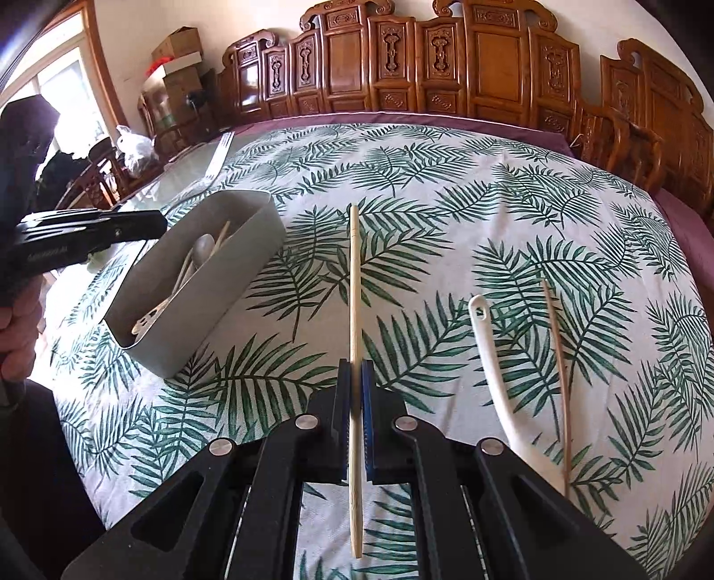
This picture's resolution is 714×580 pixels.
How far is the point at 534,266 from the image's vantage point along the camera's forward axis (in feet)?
0.696

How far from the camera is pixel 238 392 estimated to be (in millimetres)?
182

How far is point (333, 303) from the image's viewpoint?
222mm

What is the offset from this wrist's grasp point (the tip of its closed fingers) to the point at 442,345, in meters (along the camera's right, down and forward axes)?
(0.060, -0.006, 0.054)

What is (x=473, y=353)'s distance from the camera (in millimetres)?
175

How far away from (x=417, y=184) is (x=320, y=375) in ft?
0.866

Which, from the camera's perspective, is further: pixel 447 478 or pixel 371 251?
pixel 371 251

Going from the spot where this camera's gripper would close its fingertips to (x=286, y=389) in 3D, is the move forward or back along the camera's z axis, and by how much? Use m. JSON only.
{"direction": "forward", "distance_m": 0.051}

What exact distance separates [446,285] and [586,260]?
16.7 centimetres

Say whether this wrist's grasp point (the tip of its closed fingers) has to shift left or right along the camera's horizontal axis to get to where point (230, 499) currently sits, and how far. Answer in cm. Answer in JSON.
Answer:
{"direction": "left", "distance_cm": 3.5}

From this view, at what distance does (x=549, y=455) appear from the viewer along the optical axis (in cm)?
11.9

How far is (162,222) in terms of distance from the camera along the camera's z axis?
15.2 cm

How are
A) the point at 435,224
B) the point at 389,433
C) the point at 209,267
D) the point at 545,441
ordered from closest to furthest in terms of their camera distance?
the point at 389,433
the point at 545,441
the point at 209,267
the point at 435,224

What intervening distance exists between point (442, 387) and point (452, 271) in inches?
4.07

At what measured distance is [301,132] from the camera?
0.576 metres

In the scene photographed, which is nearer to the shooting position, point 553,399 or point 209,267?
point 553,399

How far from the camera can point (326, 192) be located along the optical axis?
1.120 feet

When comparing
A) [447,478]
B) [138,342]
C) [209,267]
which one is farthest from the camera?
[209,267]

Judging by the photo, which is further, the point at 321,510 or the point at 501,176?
the point at 501,176

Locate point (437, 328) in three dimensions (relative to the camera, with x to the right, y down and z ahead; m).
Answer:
(0.059, 0.020, 0.192)

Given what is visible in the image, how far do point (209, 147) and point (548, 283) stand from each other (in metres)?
1.014

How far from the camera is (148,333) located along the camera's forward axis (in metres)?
0.162

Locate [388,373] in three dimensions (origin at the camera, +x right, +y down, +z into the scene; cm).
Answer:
(2.2, 4.8, 17.7)

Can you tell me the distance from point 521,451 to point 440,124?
100.7cm

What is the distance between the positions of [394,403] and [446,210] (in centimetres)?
24.7

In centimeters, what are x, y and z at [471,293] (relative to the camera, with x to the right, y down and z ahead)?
(9.2, -0.6, 20.6)

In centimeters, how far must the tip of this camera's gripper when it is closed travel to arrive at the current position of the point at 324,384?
5.8
